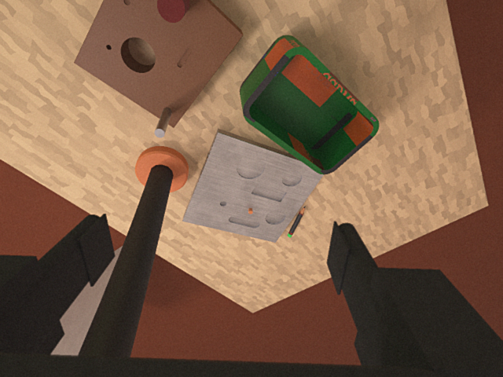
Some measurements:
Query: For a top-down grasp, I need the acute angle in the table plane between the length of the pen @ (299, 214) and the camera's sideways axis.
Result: About 74°.
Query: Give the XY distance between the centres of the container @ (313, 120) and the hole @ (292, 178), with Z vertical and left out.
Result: About 15 cm.
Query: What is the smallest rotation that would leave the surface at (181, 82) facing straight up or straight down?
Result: About 0°.
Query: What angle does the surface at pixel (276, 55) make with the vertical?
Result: About 0°.
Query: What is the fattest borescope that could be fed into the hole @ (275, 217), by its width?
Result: About 4 cm.
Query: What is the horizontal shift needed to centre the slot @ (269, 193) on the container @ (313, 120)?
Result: About 18 cm.
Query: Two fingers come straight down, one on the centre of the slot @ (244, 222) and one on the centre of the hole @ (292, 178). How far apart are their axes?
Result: About 14 cm.
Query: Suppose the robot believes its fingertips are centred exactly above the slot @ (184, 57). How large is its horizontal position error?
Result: About 5 cm.
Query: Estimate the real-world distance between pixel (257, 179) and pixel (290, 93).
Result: About 17 cm.
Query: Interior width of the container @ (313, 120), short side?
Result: About 10 cm.
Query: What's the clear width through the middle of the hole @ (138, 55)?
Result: About 4 cm.
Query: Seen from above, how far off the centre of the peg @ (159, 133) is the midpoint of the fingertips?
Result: About 11 cm.
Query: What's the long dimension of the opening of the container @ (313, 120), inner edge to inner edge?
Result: About 17 cm.
